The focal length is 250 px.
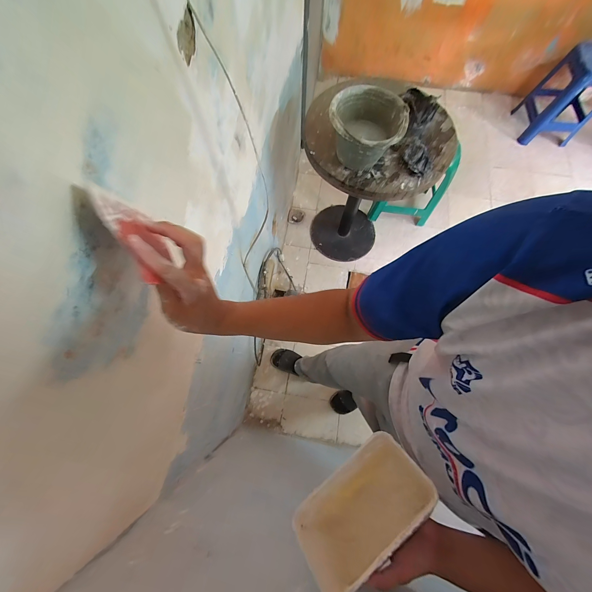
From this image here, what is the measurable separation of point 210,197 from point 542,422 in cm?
58.3

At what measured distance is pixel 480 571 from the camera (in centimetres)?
37.1

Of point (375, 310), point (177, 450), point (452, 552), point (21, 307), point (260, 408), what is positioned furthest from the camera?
point (260, 408)

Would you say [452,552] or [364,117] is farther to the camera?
[364,117]

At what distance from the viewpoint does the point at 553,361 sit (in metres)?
0.17

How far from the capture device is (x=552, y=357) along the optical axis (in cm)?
17.5

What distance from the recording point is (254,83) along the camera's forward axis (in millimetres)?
758

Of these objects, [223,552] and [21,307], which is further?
[223,552]

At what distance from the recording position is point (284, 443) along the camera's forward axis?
1.08 m

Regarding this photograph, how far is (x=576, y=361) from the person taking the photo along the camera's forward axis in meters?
0.17

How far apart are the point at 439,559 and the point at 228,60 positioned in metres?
0.99

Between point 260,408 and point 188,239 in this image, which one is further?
point 260,408

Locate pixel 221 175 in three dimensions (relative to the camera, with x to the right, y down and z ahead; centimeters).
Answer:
(-17.1, -27.7, 58.2)

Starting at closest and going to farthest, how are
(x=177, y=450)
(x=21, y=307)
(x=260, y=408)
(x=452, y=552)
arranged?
1. (x=21, y=307)
2. (x=452, y=552)
3. (x=177, y=450)
4. (x=260, y=408)

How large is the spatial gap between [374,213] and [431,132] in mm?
733

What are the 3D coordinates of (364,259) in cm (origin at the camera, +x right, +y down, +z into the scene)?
(44.2, -23.5, 164.7)

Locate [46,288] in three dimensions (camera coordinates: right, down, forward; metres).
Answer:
(-0.232, -0.007, 0.237)

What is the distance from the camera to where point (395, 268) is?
33.4 centimetres

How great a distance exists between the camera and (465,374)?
0.25 m

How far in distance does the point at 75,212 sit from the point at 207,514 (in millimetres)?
586

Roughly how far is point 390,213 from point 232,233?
52.17 inches

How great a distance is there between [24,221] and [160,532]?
1.690ft

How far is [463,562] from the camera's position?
38.2cm
